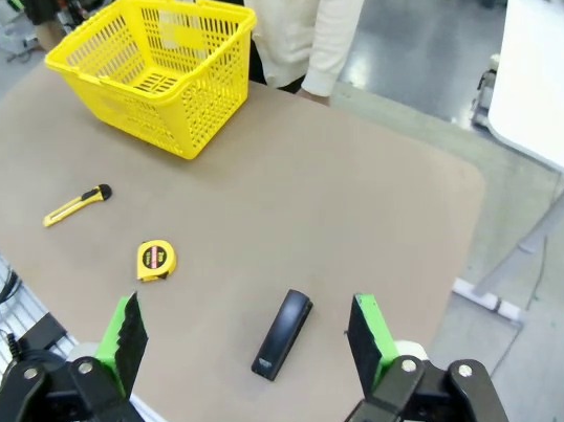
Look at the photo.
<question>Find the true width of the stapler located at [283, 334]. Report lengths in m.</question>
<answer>0.035 metres</answer>
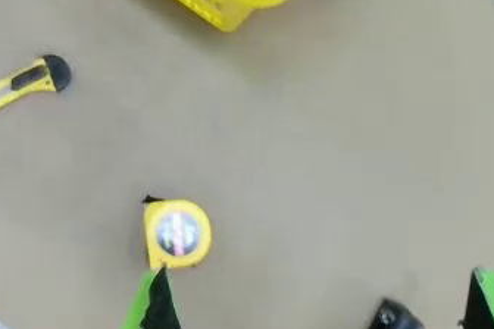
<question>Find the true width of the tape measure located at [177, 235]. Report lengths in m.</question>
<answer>0.059 metres</answer>
